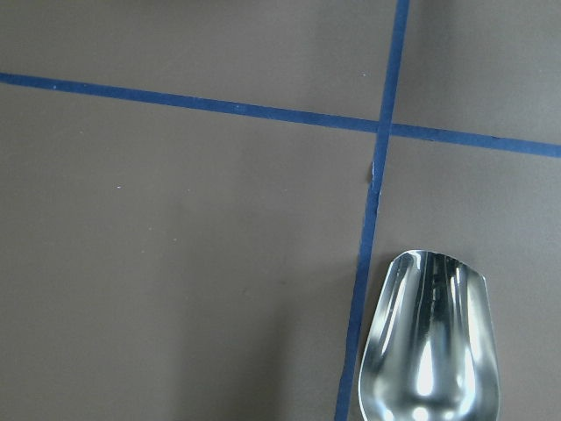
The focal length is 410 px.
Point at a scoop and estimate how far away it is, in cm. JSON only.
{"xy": [429, 368], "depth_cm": 30.1}
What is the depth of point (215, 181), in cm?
34.3
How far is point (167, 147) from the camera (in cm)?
34.8
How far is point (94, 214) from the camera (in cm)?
35.0
